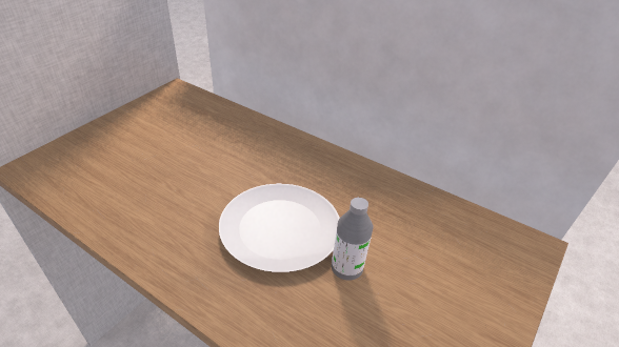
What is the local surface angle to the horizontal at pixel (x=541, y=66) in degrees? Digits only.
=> 90
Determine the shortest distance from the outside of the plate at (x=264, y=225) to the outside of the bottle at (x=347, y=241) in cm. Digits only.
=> 0.7
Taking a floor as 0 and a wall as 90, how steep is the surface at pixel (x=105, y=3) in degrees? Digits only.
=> 90
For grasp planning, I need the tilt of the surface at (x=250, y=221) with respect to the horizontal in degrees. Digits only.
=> 0
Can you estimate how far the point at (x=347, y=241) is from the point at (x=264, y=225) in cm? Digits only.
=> 22.7
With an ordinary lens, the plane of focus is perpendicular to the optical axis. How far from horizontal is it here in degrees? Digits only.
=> 51
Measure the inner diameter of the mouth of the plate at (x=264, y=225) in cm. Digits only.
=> 25.2
